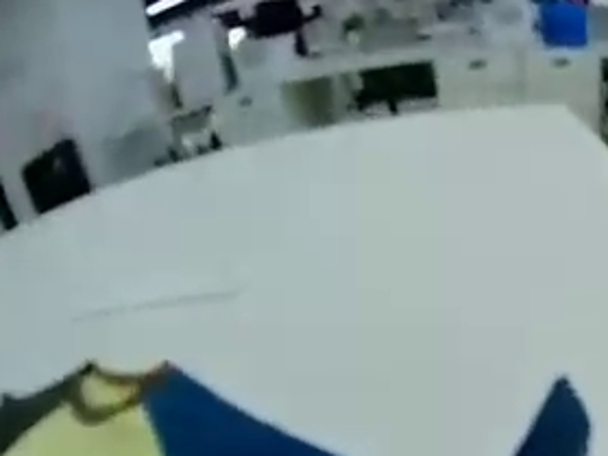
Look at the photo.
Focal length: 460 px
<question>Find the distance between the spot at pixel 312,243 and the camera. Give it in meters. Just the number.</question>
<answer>0.521</answer>
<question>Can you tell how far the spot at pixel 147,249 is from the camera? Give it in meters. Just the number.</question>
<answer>0.676</answer>
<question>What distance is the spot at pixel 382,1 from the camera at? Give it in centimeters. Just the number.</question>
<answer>581.5</answer>
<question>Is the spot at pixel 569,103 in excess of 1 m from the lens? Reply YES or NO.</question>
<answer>YES</answer>
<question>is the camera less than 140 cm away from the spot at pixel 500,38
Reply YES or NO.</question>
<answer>NO</answer>
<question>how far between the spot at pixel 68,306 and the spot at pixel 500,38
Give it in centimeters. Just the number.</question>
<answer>219.3</answer>
